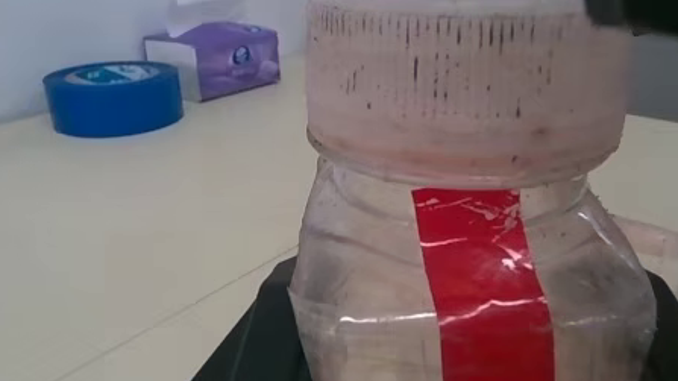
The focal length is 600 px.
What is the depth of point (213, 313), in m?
0.293
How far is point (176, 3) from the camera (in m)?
0.607
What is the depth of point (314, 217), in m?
0.071
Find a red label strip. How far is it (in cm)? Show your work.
Pixel: (489, 296)
Endpoints: (444, 378), (554, 366)
Size in pixels = sqrt((554 - 444)^2 + (378 - 366)^2) = 111 px
Physical size: about 1.1 cm
Depth = focal length * physical size / size in pixels = 600 * 1.1 / 111 = 5.9 cm
